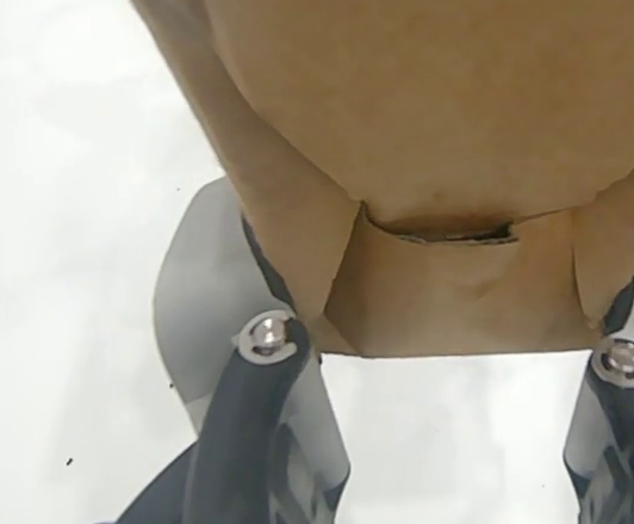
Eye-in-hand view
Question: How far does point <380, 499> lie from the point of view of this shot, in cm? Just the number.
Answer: 25.9

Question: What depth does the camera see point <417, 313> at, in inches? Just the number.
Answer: 4.0

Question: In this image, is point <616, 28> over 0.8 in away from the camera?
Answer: yes

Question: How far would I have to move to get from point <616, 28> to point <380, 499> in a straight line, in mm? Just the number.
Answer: 247

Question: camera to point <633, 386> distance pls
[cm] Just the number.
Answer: 8.0

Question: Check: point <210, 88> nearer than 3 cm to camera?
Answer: no

